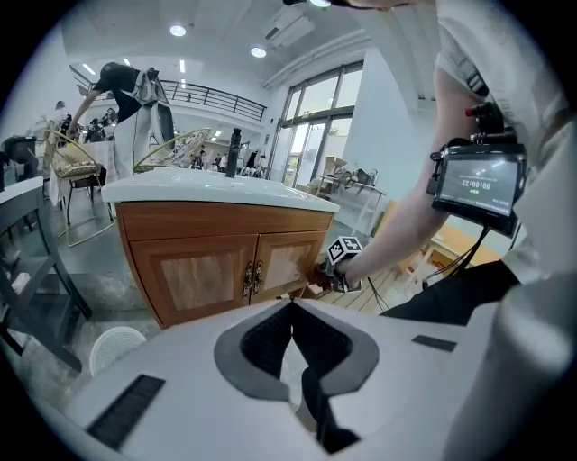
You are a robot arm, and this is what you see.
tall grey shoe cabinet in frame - No.
